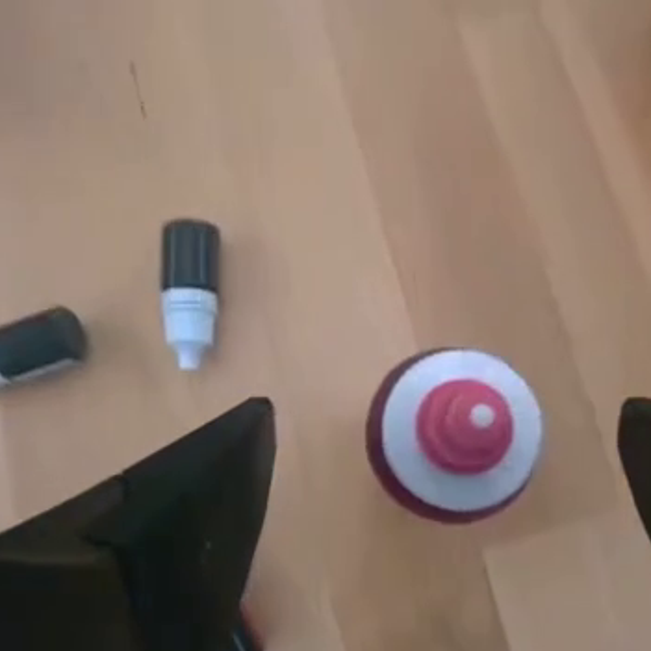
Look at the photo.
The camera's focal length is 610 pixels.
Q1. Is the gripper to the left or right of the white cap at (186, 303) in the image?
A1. right

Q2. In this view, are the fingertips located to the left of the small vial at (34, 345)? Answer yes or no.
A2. No.

